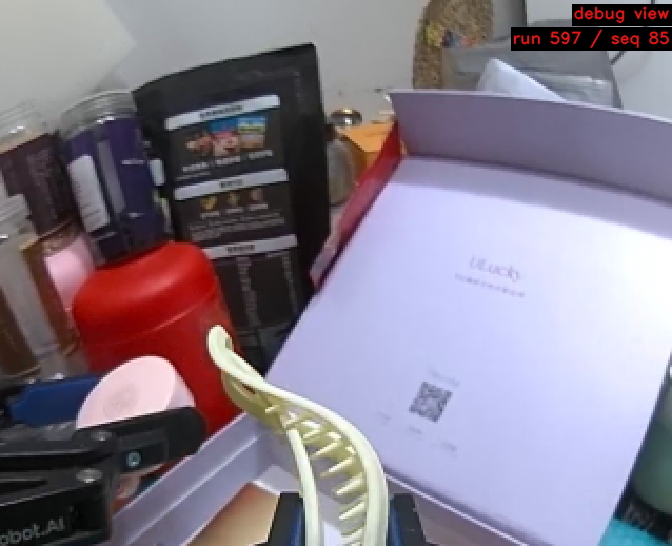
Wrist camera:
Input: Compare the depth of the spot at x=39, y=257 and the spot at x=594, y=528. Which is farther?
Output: The spot at x=39, y=257
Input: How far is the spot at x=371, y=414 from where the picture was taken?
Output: About 262 mm
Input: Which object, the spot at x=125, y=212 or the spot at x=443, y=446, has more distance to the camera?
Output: The spot at x=125, y=212
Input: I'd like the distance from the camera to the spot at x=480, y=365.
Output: About 250 mm
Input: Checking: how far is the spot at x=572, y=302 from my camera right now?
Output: About 246 mm
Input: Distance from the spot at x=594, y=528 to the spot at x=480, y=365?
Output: About 105 mm
